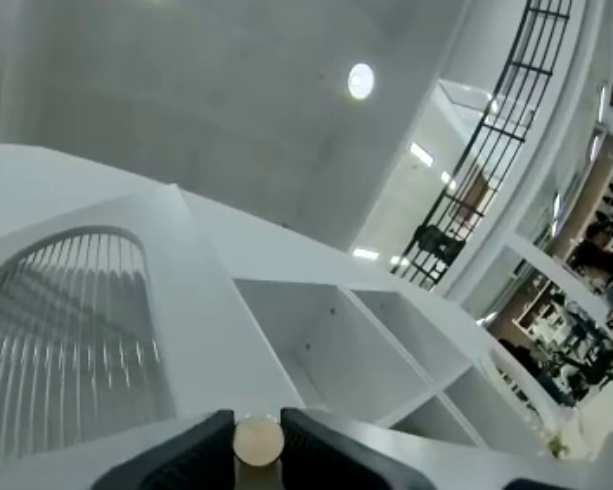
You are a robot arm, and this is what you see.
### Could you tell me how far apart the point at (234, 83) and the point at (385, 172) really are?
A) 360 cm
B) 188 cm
A

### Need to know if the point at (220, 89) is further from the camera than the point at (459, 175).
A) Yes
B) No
B

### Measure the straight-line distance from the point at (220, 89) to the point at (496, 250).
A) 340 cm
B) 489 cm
B

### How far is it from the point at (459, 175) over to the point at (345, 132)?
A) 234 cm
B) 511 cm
A

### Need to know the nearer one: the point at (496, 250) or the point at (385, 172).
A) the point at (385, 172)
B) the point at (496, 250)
B

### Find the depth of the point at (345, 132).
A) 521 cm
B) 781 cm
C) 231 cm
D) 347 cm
A

